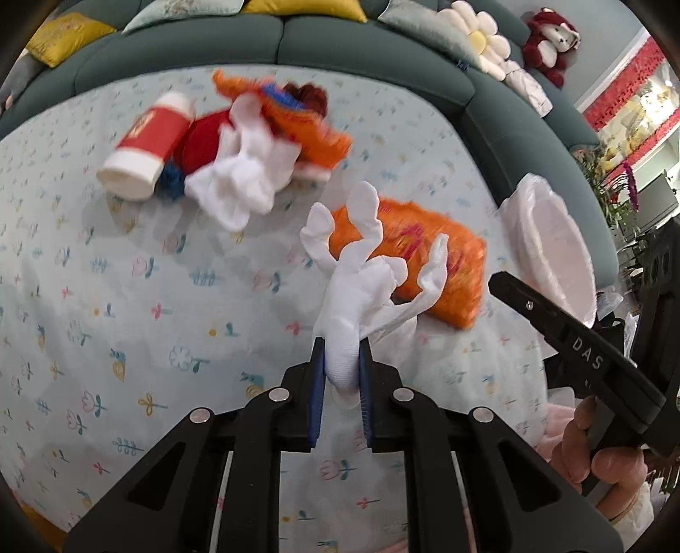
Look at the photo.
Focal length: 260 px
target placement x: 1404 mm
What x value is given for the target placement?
The target placement x value is 1404 mm.
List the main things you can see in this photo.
Gripper, white cloth items, orange packet, red and white container, patterned tablecloth, sofa, cushions, plush toys, lined bin, a hand
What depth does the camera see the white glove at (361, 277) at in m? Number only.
0.120
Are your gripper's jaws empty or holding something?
Holding something white
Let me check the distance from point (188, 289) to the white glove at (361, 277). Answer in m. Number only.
0.118
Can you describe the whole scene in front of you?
A table with a patterned cloth has a few colourful items on it, and a curved green sofa with cushions runs along its far side. Your gripper reaches in from the bottom of the view, and a person's hand is on a black device at the right.
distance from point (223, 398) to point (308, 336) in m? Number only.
0.070
